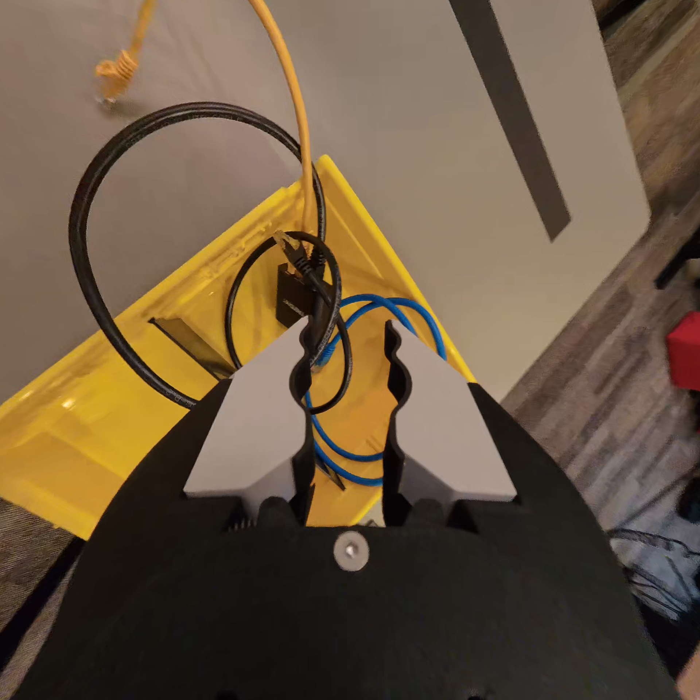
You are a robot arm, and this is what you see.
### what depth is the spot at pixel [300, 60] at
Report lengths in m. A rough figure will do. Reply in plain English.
Roughly 0.25m from the viewpoint.

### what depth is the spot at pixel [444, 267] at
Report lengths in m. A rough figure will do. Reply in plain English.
Roughly 0.34m from the viewpoint.

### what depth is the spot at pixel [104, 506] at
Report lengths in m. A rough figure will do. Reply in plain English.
Roughly 0.23m from the viewpoint.

